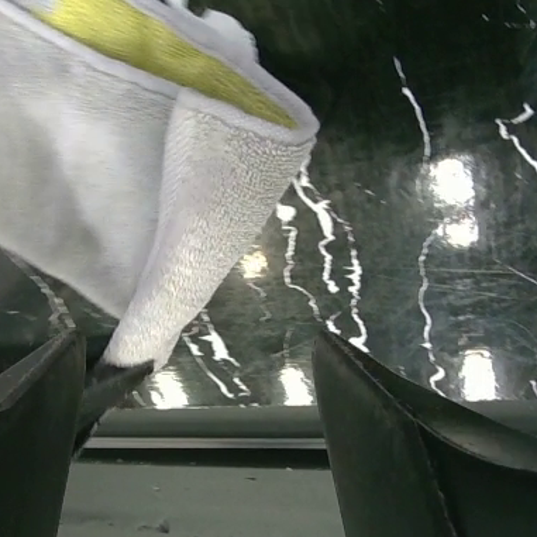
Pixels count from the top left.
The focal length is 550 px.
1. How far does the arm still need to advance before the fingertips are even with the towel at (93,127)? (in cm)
About 10.5 cm.
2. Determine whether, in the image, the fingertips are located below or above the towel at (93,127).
Below.
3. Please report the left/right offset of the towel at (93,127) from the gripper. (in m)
Left 0.042 m.
